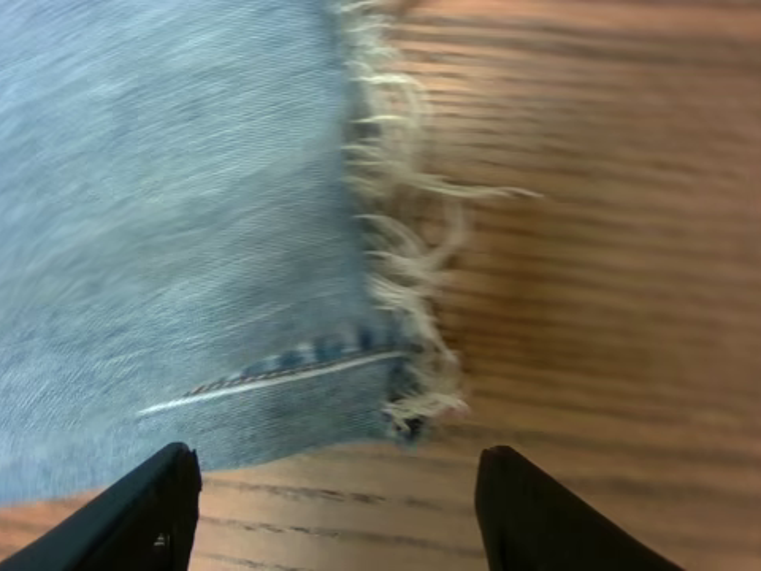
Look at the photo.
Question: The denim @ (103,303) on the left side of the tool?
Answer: Yes.

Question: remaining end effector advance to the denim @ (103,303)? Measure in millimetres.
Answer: The forward distance from the fingertips along the gripper's pointing direction to the denim @ (103,303) is 47mm.

